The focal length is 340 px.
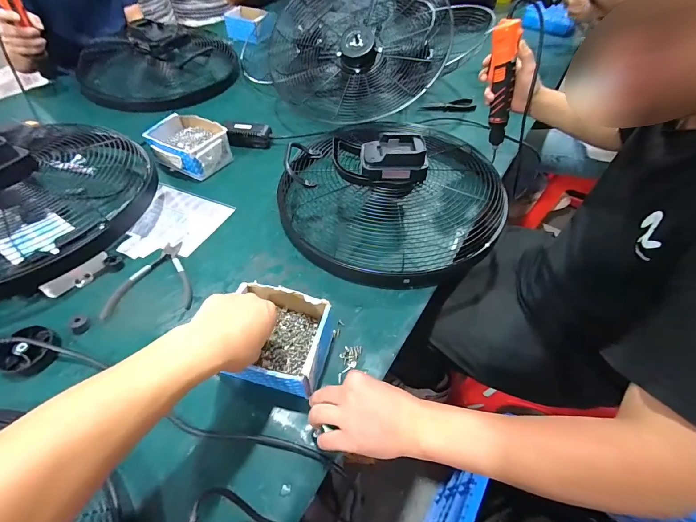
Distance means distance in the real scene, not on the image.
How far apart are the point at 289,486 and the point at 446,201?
557 mm

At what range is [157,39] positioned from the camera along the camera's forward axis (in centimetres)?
89.0

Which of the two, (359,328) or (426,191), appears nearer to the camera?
(359,328)

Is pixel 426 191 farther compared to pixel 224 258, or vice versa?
pixel 426 191

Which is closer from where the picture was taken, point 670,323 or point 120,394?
point 120,394

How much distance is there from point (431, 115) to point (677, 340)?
2.442ft

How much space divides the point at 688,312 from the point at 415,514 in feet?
2.940

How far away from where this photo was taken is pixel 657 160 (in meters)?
0.413

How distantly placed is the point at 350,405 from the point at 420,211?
0.436 m

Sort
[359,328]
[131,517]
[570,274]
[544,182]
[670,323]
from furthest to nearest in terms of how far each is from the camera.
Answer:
[544,182], [570,274], [359,328], [131,517], [670,323]

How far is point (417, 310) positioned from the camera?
0.520 metres

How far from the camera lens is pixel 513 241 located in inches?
31.20

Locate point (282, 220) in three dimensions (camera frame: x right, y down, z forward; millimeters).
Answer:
(-125, -77, 643)

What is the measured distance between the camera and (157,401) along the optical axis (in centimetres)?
25.9

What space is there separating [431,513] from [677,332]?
0.828 meters

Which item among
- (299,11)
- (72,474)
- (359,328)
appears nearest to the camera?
(72,474)

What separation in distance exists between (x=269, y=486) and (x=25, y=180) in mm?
621

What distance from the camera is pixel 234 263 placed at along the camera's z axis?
575 mm

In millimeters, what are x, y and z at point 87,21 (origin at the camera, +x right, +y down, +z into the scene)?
(-826, -758, 1072)

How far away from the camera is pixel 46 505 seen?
0.202 meters

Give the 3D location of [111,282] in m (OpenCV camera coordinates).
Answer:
(-0.374, 0.034, 0.535)

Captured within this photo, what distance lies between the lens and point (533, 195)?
1421 millimetres

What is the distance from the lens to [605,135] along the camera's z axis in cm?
62.9
